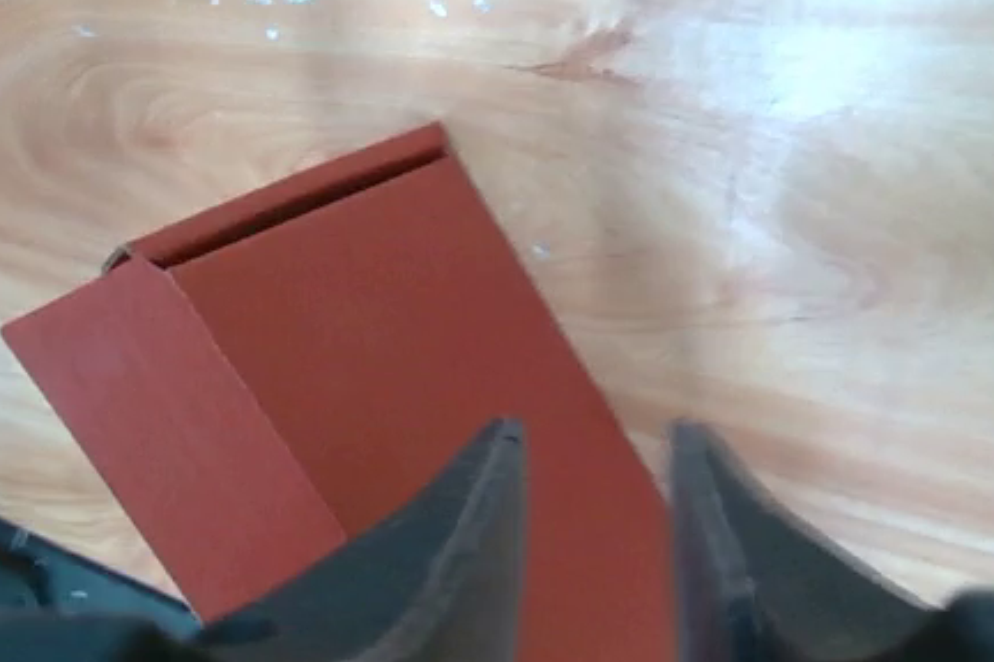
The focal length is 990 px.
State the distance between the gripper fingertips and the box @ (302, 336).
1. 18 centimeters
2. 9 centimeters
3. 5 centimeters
3
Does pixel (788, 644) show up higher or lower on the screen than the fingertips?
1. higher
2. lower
2
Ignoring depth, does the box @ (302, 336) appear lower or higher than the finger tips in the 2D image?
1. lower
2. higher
2
